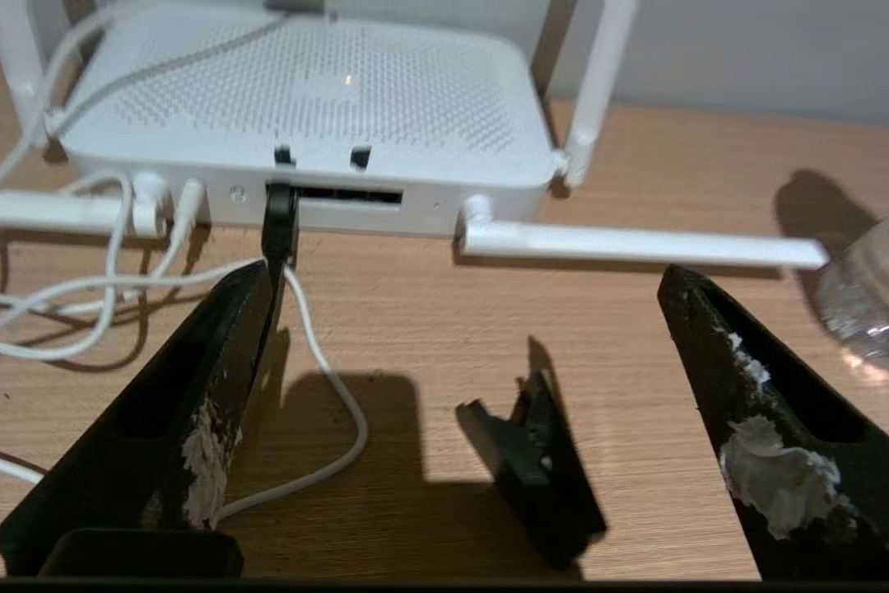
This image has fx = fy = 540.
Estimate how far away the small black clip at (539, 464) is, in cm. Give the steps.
Real size: about 5.2 cm
Endpoints: (512, 411), (584, 551)
Size in pixels = sqrt((584 - 512)^2 + (551 - 411)^2) = 157 px
Depth = focal length * real size / size in pixels = 540 * 5.2 / 157 = 17.9 cm
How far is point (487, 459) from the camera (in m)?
0.180
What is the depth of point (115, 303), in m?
0.200
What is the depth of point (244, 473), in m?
0.171
